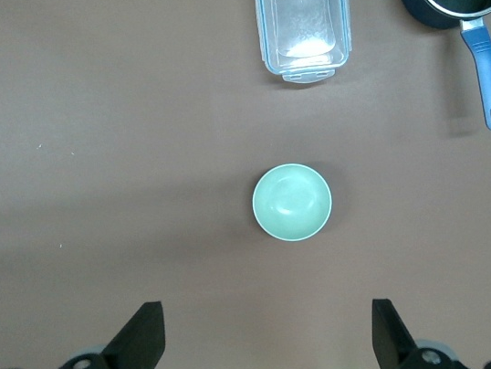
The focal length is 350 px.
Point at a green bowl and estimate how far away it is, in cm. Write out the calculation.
Pixel: (292, 196)
Opposite edges: (253, 202), (331, 202)
Span in the image = 331 - 253 = 78 px
True span ~ 13.8 cm
Depth = focal length * true span / span in the image = 350 * 13.8 / 78 = 61.9 cm
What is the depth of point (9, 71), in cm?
60.9
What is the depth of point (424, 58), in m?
0.61
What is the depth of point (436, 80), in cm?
61.5
